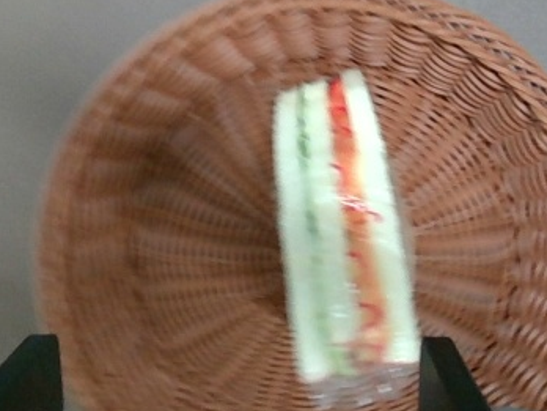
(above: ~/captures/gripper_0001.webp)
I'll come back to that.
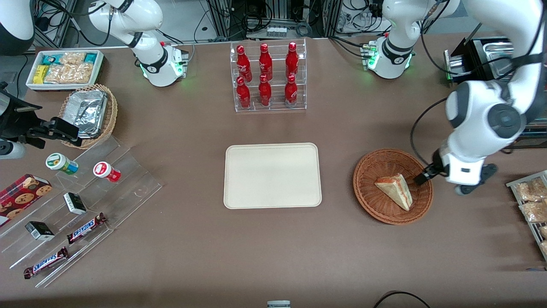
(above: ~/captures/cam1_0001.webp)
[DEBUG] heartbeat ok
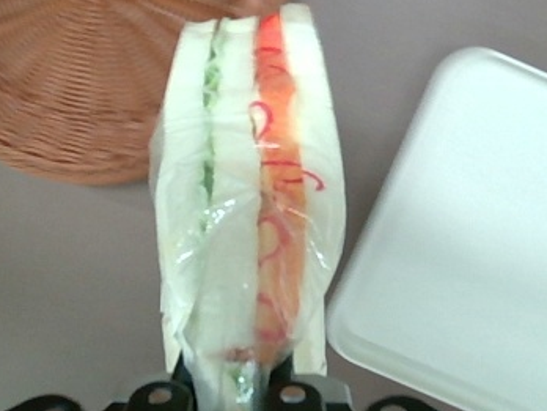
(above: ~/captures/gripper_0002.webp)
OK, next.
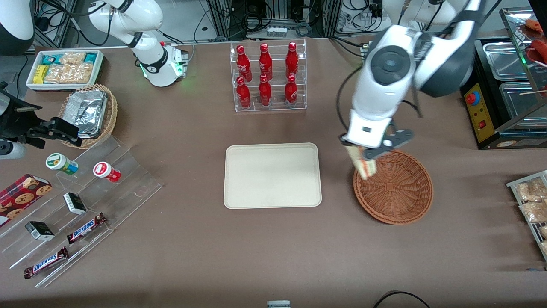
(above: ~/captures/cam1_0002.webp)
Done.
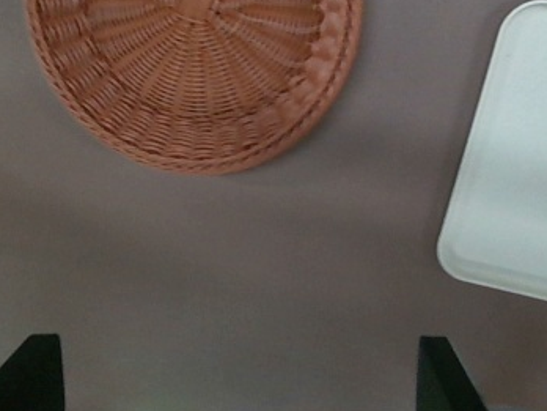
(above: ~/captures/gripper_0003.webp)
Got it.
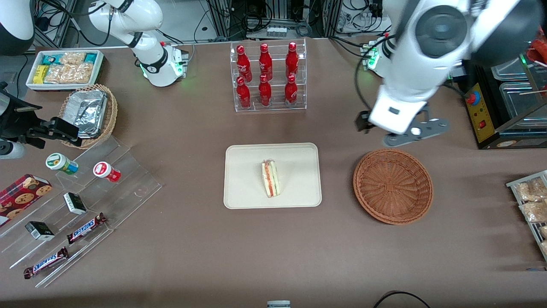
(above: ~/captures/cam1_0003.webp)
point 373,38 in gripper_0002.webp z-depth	447 millimetres
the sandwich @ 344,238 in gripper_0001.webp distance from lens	256 millimetres
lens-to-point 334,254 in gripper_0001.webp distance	253 millimetres
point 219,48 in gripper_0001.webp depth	301 millimetres
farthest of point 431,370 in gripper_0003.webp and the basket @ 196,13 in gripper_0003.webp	the basket @ 196,13 in gripper_0003.webp
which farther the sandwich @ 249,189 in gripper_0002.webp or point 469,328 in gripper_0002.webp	point 469,328 in gripper_0002.webp
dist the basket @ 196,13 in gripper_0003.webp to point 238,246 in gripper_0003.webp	232 millimetres
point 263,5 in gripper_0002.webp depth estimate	404 millimetres
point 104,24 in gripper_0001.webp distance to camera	340 millimetres
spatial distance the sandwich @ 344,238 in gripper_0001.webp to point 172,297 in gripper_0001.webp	141 millimetres
